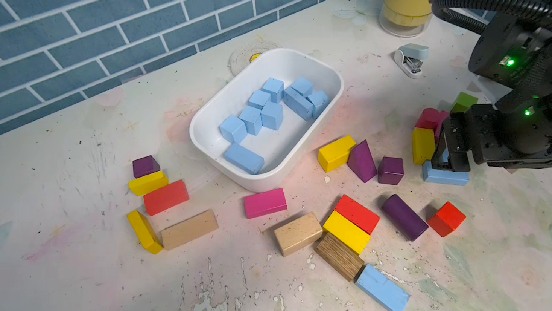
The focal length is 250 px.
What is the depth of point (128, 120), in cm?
46.5
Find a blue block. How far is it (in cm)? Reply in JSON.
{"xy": [393, 297], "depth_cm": 30.6}
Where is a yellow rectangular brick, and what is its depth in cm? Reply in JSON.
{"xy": [333, 155], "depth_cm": 38.6}
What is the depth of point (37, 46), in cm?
41.3
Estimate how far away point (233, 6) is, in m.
0.551
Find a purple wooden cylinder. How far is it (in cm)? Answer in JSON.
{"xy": [406, 219], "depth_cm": 33.8}
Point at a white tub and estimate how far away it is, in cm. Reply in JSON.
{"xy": [285, 68], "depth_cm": 45.2}
